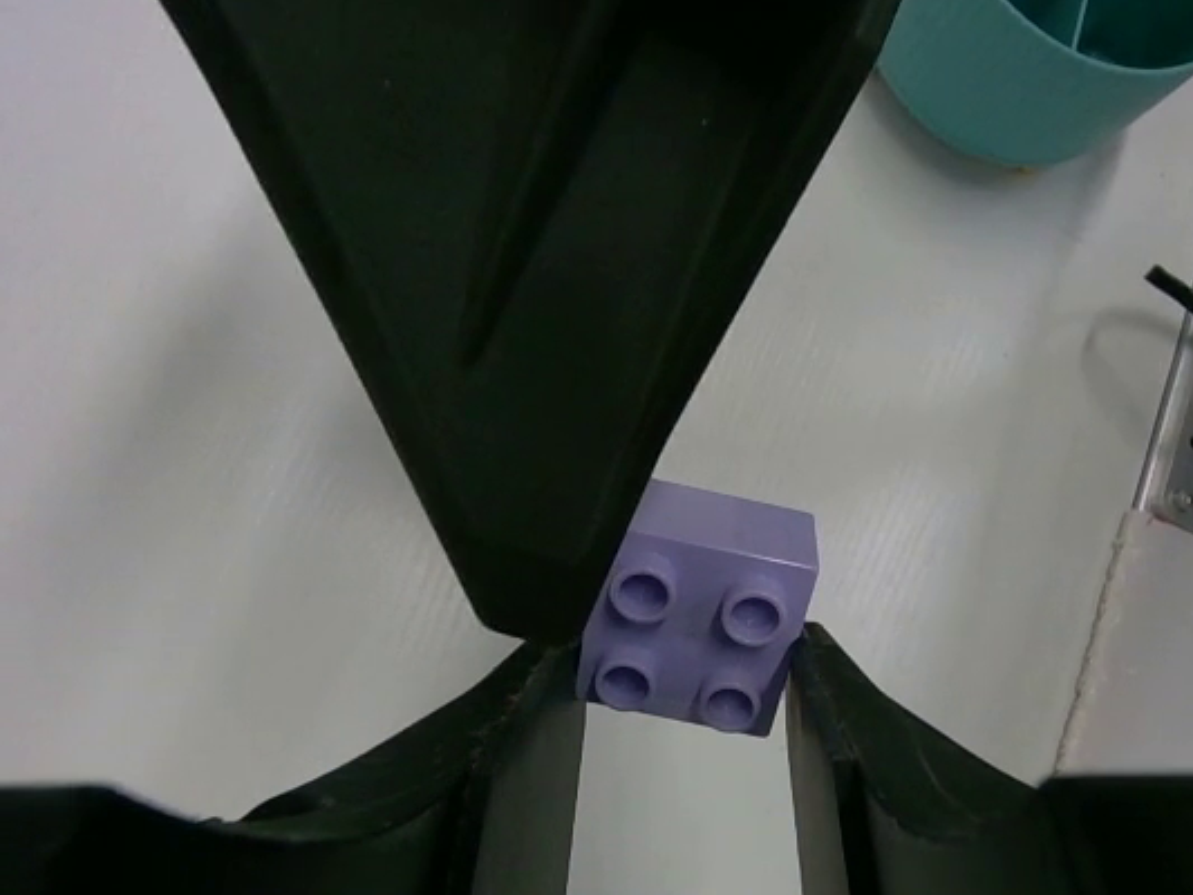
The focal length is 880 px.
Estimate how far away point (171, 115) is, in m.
0.328
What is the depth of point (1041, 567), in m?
0.397
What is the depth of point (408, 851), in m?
0.066
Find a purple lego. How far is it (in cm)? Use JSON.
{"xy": [694, 629], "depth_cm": 12.7}
